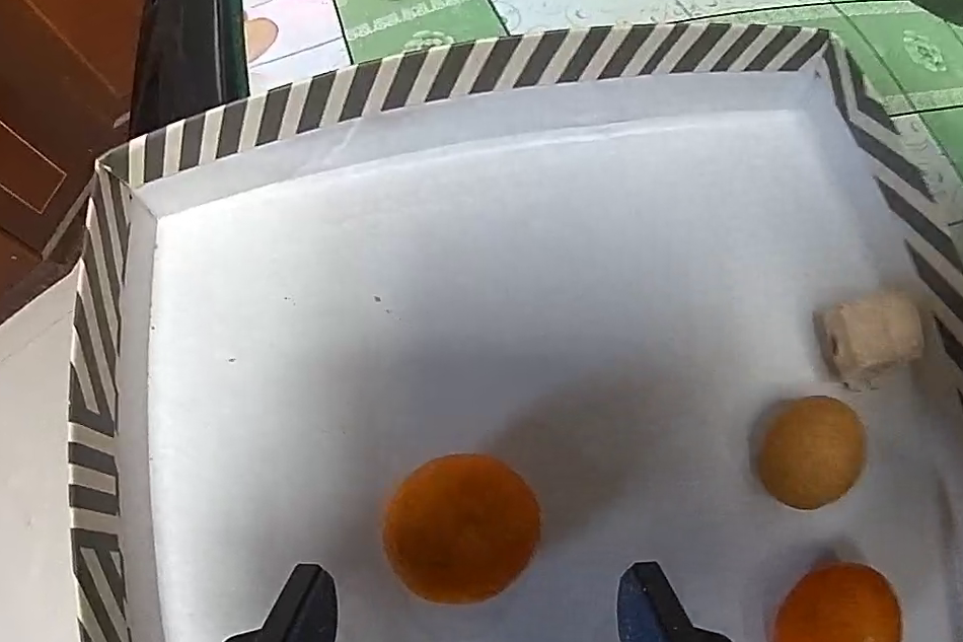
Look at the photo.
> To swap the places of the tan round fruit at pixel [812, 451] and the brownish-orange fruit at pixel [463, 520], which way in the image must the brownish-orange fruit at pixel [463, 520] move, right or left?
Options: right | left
right
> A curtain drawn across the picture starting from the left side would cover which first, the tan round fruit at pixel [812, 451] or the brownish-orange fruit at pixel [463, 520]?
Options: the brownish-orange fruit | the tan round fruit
the brownish-orange fruit
